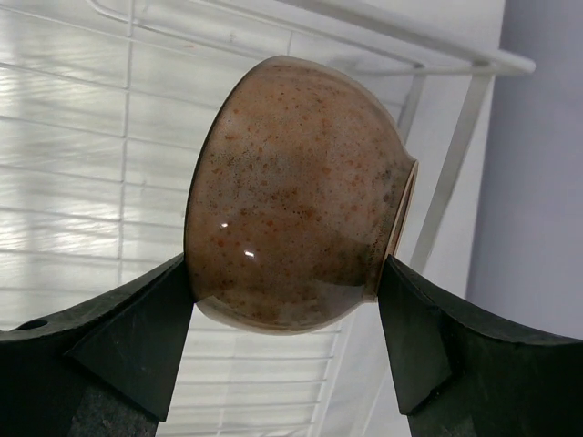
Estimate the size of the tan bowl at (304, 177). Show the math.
Physical size ≈ 10.2 cm
Edge pixels: (261, 330), (335, 71)
Size in pixels = √((335 − 261)² + (330 − 71)²) = 269 px
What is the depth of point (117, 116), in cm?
23.8
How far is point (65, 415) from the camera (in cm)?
6.8
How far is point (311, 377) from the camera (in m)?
0.374
